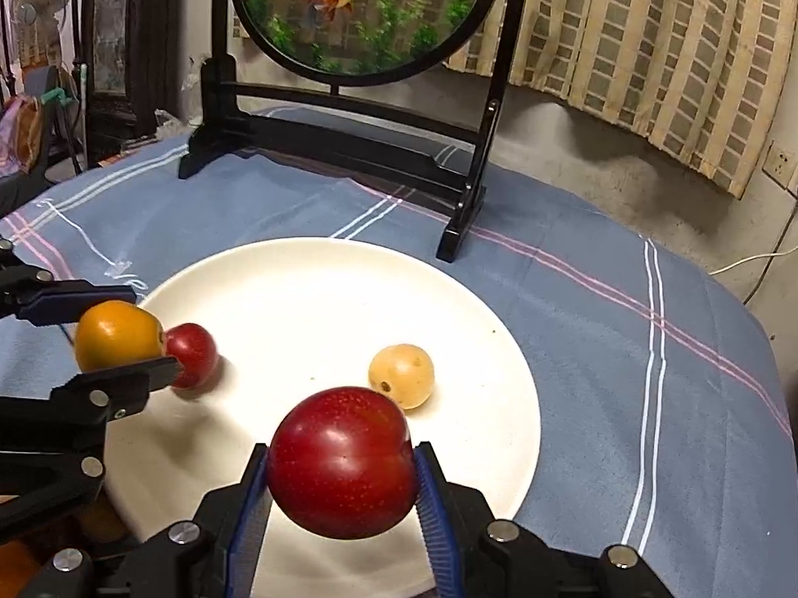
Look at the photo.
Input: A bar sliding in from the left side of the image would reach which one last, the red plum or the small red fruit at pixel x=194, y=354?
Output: the red plum
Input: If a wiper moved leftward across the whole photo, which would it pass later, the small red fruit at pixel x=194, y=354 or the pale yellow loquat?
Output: the small red fruit
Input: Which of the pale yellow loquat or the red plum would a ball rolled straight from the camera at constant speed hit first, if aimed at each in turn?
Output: the red plum
